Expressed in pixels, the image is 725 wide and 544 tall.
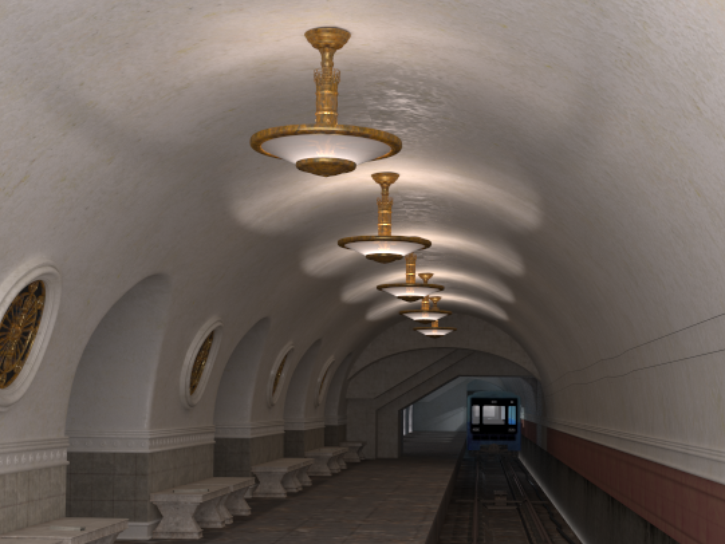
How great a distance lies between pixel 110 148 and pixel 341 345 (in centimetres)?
1870

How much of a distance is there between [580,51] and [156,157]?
399cm

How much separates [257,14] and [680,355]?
15.9 ft

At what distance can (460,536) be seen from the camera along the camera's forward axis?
22.8 m

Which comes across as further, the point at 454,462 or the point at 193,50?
the point at 454,462

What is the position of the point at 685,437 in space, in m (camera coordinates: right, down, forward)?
(2.88, 1.47, 10.44)

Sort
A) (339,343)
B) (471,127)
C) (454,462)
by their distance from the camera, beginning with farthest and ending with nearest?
(454,462)
(339,343)
(471,127)

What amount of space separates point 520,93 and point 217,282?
21.8 feet

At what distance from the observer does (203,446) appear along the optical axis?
1607cm

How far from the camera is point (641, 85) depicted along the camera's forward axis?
660cm

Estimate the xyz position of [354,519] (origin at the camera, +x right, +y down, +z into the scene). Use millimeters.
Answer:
(-108, 3316, 15780)

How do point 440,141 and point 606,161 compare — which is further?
point 440,141

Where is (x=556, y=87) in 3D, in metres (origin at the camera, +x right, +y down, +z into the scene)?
(1.26, -1.19, 7.77)

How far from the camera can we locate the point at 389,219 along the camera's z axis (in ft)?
41.8

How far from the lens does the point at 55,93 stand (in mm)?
7492

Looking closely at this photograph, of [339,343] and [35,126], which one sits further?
[339,343]

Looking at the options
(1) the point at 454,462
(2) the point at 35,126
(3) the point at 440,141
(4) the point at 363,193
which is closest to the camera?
(2) the point at 35,126

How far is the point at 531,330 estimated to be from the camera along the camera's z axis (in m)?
24.9

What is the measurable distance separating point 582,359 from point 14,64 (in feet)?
43.5

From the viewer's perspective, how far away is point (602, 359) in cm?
1567

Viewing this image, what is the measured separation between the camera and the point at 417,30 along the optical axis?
25.5 ft

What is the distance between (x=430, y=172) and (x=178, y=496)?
4637 millimetres

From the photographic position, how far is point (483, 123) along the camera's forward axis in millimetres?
9768
